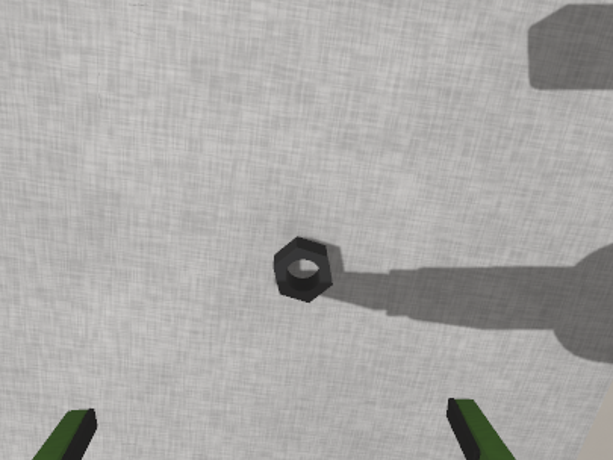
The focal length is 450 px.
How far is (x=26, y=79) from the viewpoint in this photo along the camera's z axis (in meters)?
0.192

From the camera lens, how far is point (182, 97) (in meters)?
0.196

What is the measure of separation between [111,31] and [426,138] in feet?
0.468

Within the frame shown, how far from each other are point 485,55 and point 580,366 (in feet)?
0.573

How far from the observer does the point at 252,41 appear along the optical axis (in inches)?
7.39

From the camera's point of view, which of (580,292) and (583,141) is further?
(580,292)

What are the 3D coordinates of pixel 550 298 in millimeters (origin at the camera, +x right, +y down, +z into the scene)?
(124, 35, 235)

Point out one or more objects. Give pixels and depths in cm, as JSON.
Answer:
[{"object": "nut", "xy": [297, 283], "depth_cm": 22.2}]

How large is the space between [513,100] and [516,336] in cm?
12.3

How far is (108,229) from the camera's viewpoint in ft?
0.714

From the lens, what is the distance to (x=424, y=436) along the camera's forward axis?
0.877 ft

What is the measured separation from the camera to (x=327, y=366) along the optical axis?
249 millimetres

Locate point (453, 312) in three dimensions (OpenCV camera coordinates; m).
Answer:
(0.075, 0.042, 0.237)

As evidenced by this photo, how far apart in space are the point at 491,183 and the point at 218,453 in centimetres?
21.3

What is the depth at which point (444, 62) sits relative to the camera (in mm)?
192

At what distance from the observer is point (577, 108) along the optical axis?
0.200 m

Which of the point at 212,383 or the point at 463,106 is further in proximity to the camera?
the point at 212,383
